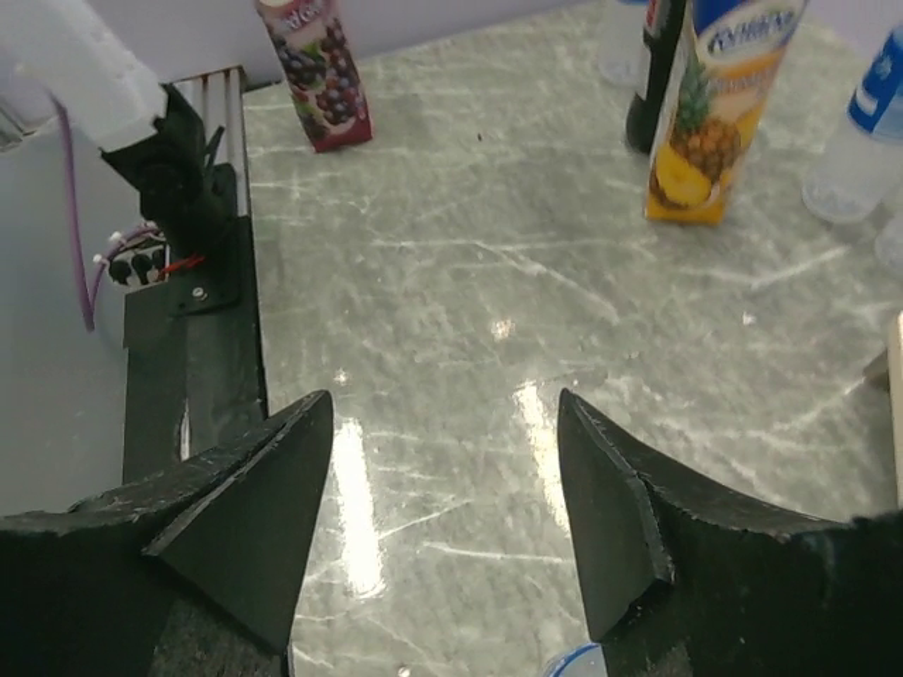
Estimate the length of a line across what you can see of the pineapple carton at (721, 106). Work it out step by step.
Real span: about 7.4 cm
Endpoints: (668, 85), (758, 121)
Apparent span = sqrt((758 - 668)^2 + (121 - 85)^2) = 97 px
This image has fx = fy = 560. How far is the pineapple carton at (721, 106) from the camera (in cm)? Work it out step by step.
Depth = focal length * real span / apparent span = 560 * 7.4 / 97 = 42.7 cm
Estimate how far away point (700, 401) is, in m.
0.438
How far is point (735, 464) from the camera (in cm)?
41.1
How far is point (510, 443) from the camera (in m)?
0.437
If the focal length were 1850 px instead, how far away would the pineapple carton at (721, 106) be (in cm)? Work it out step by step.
Depth = focal length * real span / apparent span = 1850 * 7.4 / 97 = 141.1 cm
